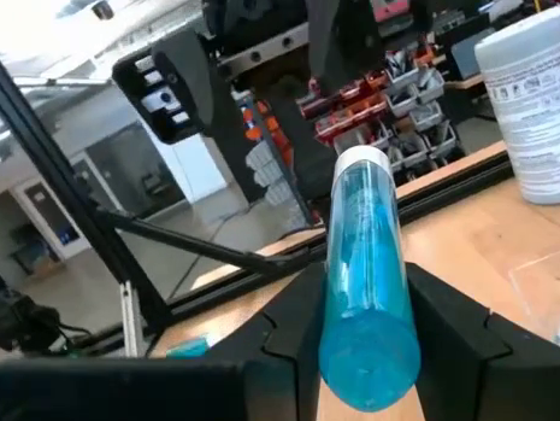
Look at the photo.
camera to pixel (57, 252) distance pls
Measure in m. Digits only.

5.22

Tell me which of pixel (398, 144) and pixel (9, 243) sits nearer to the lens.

pixel (398, 144)

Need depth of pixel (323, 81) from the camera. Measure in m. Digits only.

0.16

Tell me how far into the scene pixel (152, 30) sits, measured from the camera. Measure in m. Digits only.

4.78

